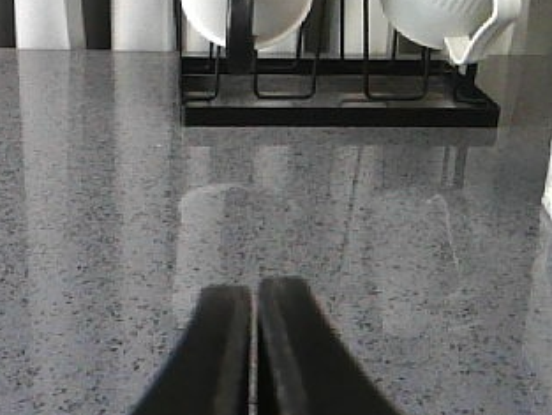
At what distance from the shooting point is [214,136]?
566 millimetres

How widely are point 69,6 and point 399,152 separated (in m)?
0.349

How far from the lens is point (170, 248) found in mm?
427

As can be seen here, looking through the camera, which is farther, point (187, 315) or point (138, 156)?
point (138, 156)

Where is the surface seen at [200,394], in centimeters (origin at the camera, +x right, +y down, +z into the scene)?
(-0.7, 1.8, 8.5)

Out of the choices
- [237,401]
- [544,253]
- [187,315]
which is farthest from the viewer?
[544,253]

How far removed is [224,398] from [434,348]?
28.4 cm

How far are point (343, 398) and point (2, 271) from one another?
34.5 cm

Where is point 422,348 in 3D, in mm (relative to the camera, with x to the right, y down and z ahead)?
(59, 56, 358)

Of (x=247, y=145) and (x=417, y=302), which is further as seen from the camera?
(x=247, y=145)

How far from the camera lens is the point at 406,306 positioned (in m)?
0.386

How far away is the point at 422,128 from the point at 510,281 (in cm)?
20.8

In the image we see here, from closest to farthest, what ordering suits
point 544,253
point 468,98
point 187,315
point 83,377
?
point 83,377
point 187,315
point 544,253
point 468,98

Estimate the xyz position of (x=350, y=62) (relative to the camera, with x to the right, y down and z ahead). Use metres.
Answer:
(0.061, -0.118, 0.700)

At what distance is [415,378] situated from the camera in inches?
13.36

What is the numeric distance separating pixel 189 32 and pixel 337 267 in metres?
0.401

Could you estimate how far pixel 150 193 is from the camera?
483 millimetres

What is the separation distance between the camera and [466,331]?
37.1 centimetres

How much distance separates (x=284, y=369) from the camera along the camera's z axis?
90 millimetres

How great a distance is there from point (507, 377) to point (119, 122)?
1.094 ft

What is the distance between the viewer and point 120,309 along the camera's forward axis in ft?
1.231

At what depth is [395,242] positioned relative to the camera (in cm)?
43.9

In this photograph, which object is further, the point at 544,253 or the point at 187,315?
the point at 544,253
